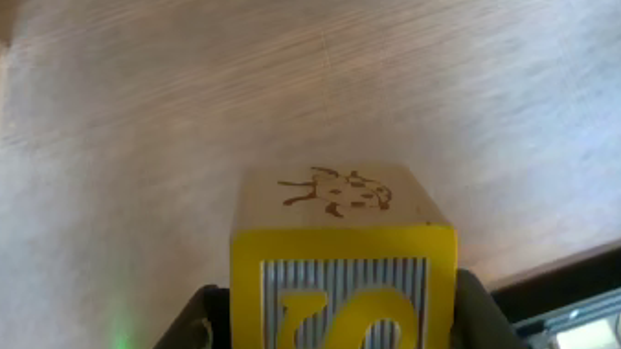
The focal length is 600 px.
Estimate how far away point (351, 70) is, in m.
0.171
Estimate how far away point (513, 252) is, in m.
0.311
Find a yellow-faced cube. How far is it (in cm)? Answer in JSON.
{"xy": [344, 239], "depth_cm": 7.6}
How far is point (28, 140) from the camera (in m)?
0.161
